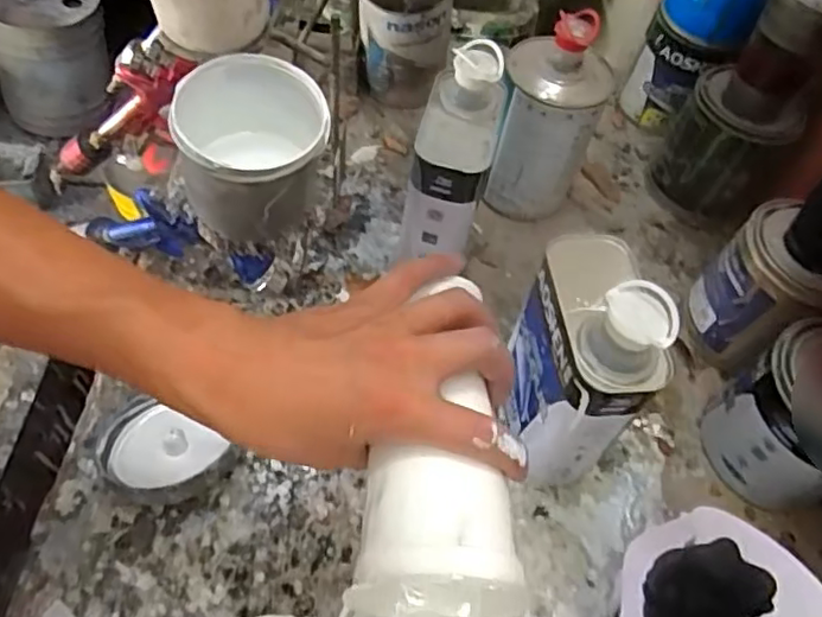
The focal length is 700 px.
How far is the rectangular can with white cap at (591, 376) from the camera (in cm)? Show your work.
Edge pixels: (630, 250), (533, 484)
Actual size ≈ 18.1 cm
Apparent size = √((630 − 533)² + (484 − 250)²) = 253 px
Depth = focal length × actual size / apparent size = 700 × 18.1 / 253 = 50.1 cm
